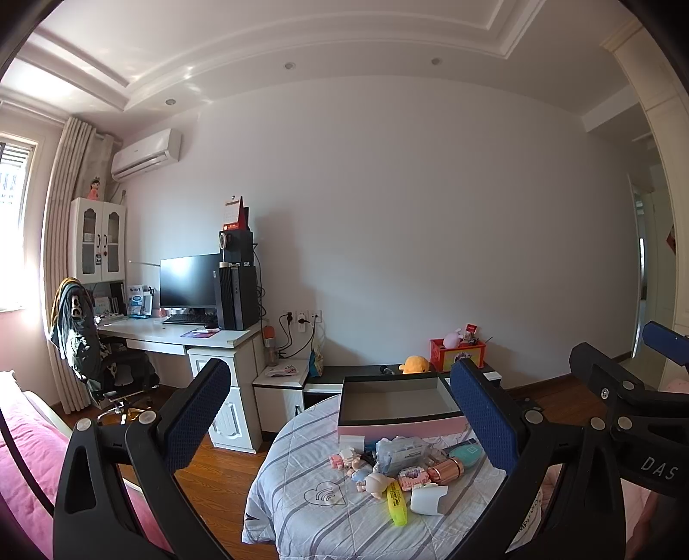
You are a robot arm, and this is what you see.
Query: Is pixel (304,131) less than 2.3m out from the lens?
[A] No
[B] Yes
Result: [B]
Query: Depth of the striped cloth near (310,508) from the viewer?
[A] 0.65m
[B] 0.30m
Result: [B]
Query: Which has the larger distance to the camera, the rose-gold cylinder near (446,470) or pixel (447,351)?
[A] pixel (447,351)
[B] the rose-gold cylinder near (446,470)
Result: [A]
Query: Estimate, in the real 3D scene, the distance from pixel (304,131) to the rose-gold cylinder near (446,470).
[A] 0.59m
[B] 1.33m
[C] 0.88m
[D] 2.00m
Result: [D]
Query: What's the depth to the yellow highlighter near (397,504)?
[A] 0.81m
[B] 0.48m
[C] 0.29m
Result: [C]
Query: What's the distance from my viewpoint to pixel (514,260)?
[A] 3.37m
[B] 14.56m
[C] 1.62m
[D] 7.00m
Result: [C]
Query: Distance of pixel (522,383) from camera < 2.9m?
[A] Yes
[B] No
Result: [A]
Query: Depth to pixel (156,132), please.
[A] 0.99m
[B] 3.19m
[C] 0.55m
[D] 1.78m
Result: [D]
